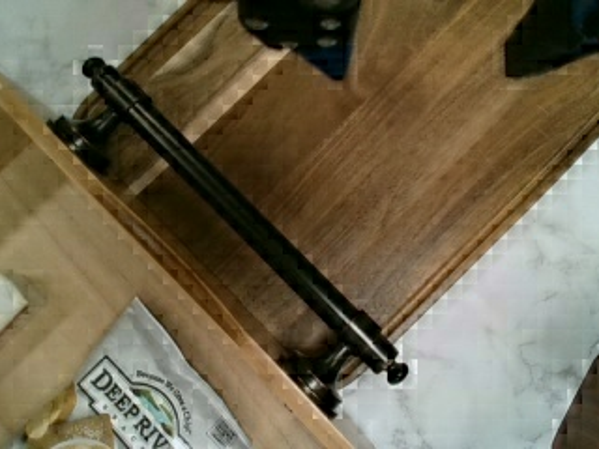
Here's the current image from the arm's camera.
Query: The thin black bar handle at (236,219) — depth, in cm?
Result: 38.1 cm
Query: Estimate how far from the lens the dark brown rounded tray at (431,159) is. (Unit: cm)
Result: 45.2 cm
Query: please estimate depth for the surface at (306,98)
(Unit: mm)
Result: 464 mm
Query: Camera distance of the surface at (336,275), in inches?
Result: 17.5 in
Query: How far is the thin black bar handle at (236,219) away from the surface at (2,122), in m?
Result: 0.184 m
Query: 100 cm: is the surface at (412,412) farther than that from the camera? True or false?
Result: false
